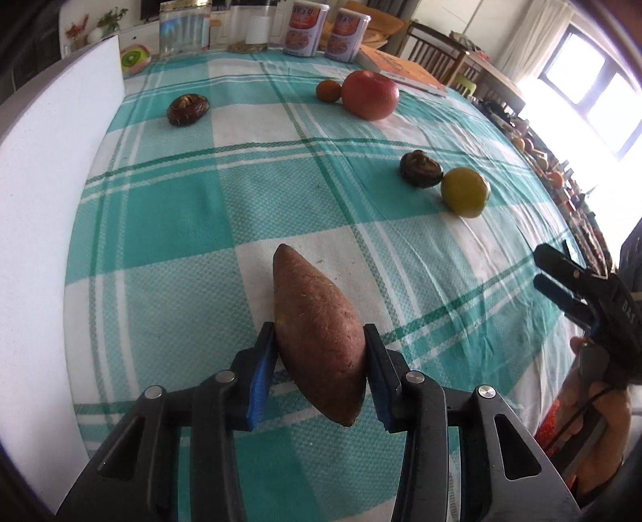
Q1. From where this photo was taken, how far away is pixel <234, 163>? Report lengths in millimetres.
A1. About 173 mm from the camera.

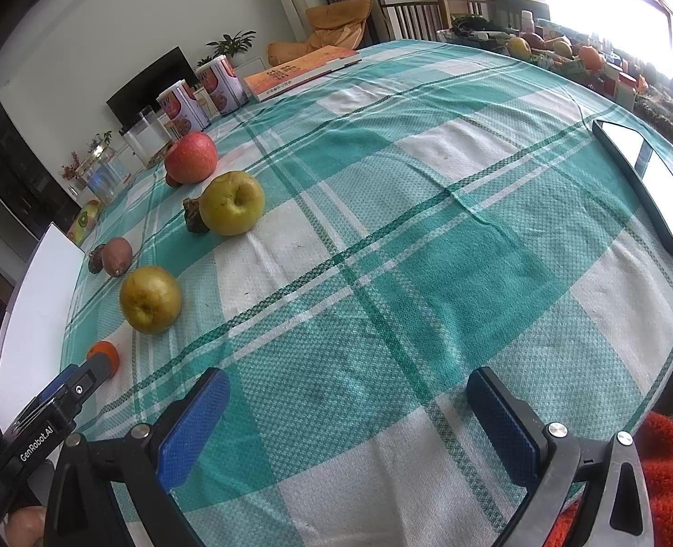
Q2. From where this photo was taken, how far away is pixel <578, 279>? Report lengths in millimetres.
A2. About 109 mm from the camera.

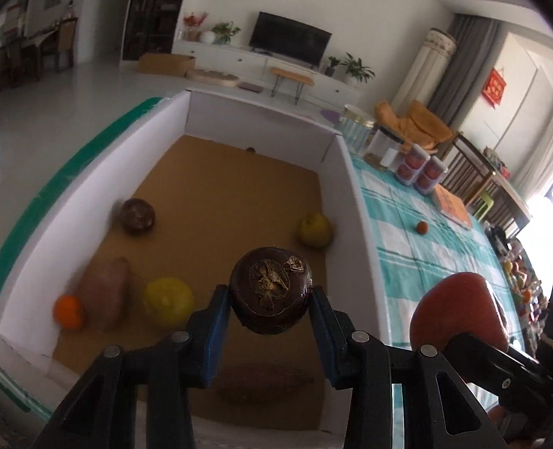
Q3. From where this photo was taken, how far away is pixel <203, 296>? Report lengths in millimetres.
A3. About 233 mm from the camera.

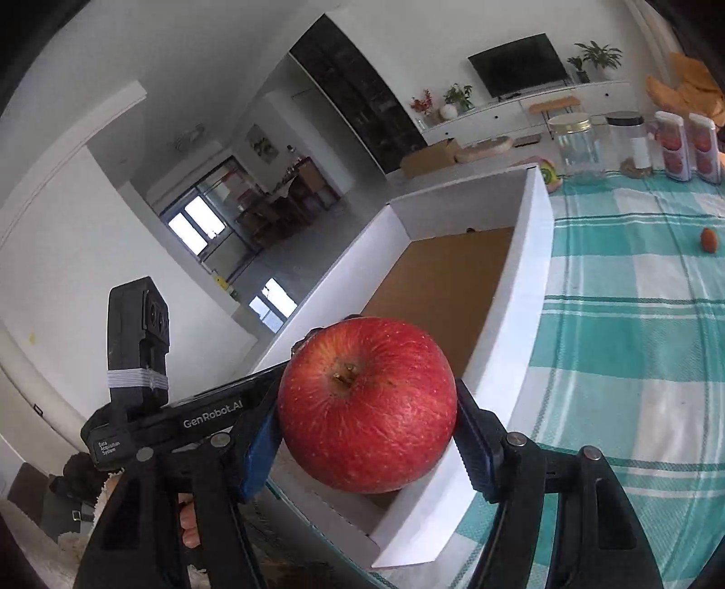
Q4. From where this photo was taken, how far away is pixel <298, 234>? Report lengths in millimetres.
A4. About 4092 mm from the camera.

